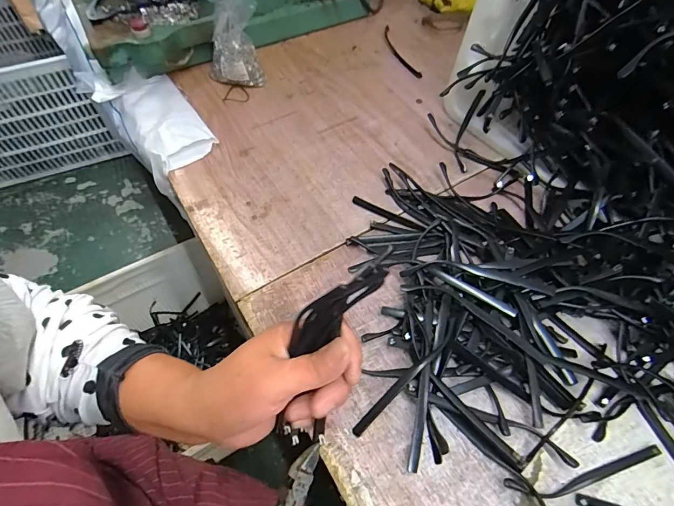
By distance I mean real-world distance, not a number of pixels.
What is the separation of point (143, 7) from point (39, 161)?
1.143 metres

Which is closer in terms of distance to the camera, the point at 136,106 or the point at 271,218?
the point at 271,218

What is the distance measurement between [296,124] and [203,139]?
0.123 meters

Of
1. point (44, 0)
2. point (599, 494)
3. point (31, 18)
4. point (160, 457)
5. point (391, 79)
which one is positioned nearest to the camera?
point (599, 494)

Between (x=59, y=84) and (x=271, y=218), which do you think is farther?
(x=59, y=84)

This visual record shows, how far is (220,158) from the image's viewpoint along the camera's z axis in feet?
1.621

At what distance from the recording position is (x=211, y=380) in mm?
246

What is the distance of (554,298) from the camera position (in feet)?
1.180

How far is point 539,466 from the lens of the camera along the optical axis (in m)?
0.321

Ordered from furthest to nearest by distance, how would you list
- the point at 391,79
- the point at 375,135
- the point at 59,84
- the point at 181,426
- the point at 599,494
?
the point at 59,84 → the point at 391,79 → the point at 375,135 → the point at 599,494 → the point at 181,426

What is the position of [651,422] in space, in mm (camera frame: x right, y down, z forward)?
(269, 145, 340)

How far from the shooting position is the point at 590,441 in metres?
0.331

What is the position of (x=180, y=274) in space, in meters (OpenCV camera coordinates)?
(-0.389, 0.053, 0.990)

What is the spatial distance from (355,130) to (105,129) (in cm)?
124.5

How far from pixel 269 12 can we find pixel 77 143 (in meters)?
1.151

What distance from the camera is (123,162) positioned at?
1.497m

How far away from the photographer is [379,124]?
0.534 metres

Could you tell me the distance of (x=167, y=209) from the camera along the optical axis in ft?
4.450

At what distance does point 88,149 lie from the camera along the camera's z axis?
56.73 inches

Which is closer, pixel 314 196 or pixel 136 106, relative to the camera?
pixel 314 196

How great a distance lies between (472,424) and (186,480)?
0.892 feet

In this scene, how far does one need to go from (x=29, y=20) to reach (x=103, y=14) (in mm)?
1251

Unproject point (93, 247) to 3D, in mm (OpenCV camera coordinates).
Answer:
(-790, -17, 1288)
